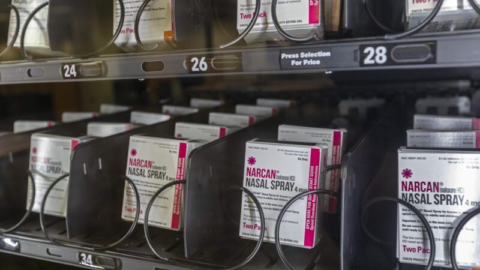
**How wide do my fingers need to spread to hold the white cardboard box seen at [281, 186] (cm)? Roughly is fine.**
Approximately 8 centimeters

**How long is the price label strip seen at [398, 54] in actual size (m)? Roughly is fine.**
Approximately 0.08 meters

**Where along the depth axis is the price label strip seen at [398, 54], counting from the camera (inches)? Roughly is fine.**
Approximately 25 inches

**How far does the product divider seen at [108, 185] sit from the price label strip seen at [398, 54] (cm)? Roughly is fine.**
Approximately 42 centimeters

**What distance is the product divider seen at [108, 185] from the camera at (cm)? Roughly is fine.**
Approximately 84 centimeters

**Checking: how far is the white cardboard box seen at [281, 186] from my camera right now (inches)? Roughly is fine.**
Approximately 28 inches

